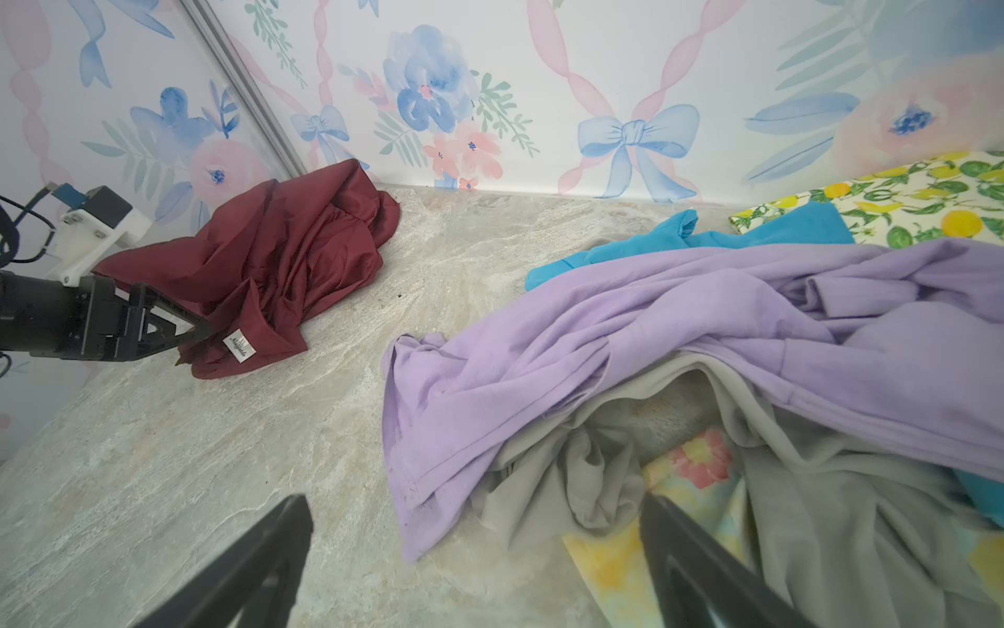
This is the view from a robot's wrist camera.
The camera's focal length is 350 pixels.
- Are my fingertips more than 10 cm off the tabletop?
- yes
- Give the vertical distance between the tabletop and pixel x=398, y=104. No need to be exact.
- 12 cm
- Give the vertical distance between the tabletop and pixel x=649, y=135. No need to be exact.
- 7 cm
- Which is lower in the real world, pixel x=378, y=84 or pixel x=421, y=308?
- pixel x=421, y=308
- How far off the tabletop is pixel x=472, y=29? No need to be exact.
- 20 cm
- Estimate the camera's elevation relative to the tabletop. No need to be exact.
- 32 cm
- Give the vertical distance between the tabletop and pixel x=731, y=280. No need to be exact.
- 13 cm
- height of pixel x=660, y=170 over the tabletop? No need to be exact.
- 3 cm
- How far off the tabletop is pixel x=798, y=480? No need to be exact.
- 5 cm
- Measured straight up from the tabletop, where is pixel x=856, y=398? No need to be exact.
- 11 cm
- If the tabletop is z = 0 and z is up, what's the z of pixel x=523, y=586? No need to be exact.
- 0 cm
